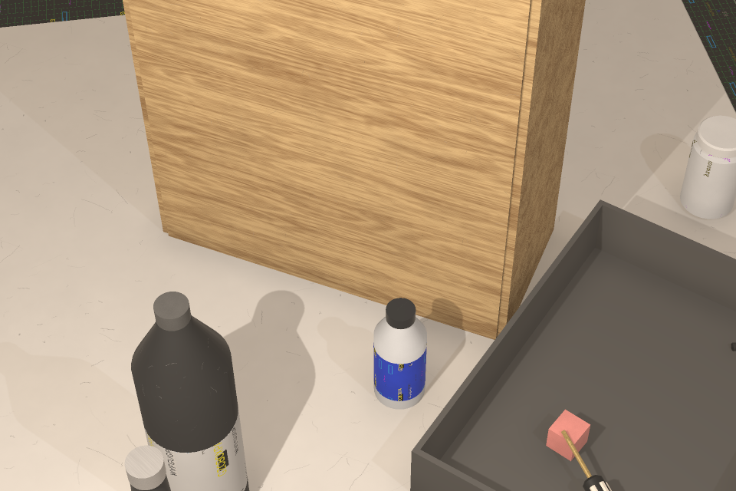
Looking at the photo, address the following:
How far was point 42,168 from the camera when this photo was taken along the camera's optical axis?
1.70m

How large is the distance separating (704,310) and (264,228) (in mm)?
500

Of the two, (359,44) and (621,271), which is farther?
(621,271)

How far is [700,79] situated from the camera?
5.910 feet

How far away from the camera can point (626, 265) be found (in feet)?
5.20

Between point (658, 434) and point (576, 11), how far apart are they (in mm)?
444

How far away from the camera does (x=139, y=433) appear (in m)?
1.44

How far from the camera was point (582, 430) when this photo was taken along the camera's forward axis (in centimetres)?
139.9

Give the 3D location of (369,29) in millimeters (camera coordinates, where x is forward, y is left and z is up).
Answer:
(1265, -1, 198)

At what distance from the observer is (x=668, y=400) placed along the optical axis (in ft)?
4.79

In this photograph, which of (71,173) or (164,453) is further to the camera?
(71,173)

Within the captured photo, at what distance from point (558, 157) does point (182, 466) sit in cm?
53.9

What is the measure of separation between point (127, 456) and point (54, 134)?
76.8 cm

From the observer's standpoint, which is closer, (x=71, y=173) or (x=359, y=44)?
(x=359, y=44)

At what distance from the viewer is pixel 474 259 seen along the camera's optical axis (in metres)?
1.44

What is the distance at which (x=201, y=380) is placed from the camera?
1.18 m

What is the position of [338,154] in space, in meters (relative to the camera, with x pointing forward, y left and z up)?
(1.404, 0.030, 0.092)
